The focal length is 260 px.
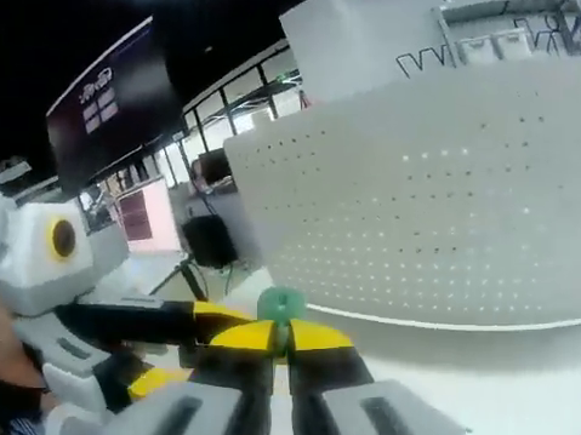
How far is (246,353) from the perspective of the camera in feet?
0.254

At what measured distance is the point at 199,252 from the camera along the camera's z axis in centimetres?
271.0

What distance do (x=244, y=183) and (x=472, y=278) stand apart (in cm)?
41.5

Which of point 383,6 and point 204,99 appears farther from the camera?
point 204,99

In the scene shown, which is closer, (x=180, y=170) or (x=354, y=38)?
(x=354, y=38)

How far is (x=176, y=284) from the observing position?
2668mm

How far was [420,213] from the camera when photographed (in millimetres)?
297

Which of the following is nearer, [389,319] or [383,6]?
[389,319]

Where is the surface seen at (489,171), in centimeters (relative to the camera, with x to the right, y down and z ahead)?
(22.4, -4.7, 22.1)

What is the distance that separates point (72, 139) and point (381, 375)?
98.0 centimetres

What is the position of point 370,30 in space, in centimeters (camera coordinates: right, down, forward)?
(89.6, -198.6, 212.4)

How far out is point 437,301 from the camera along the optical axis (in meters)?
0.328

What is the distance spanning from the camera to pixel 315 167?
1.191ft

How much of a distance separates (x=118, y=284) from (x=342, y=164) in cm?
71.3

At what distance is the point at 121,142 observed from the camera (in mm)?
539

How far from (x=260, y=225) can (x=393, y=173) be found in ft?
0.926

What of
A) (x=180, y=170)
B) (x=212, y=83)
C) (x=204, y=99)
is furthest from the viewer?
(x=180, y=170)

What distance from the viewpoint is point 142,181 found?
725 millimetres

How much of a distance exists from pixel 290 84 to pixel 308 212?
3.712 m

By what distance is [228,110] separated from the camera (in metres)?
4.465

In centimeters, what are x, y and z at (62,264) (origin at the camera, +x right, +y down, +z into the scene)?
(-13.4, 3.1, 10.5)

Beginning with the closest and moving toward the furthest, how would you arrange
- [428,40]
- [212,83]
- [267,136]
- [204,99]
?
[267,136] < [428,40] < [212,83] < [204,99]

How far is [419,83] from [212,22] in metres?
3.080
